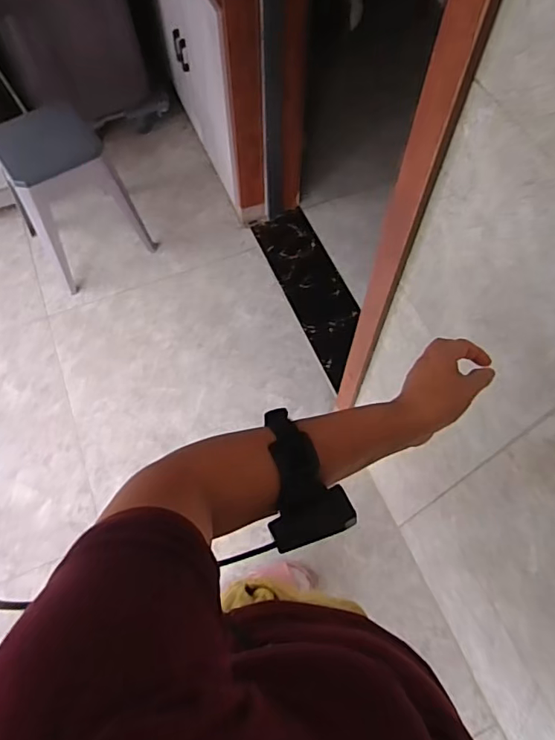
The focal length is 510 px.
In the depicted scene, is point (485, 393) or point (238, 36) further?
point (238, 36)

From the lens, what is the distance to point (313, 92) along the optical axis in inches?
93.46

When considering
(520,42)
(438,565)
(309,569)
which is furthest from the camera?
(309,569)

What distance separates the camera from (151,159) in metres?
2.134

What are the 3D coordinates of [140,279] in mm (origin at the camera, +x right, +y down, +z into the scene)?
(-496, -330, 1835)

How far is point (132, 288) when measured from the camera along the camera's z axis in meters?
1.825

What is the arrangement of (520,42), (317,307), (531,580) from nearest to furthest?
1. (520,42)
2. (531,580)
3. (317,307)

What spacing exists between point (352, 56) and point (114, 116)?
45.16 inches

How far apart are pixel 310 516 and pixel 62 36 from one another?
2.280m

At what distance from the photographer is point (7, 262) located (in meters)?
1.850

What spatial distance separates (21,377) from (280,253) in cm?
97.7

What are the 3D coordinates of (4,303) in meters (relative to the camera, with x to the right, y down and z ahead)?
(-0.961, -0.235, 1.797)

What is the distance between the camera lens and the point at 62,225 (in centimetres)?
202.1

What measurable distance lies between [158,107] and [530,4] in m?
1.990

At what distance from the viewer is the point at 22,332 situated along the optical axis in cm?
171.5

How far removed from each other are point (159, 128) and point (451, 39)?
6.200 feet

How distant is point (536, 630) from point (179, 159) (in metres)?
2.014

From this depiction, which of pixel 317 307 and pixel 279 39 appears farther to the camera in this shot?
pixel 317 307

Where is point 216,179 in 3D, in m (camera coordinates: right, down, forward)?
(-0.250, -0.787, 2.071)

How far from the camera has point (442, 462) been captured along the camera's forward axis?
40.51 inches

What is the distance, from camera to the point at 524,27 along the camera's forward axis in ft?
1.537

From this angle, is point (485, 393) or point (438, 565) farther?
point (438, 565)

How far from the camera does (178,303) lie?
1807 mm
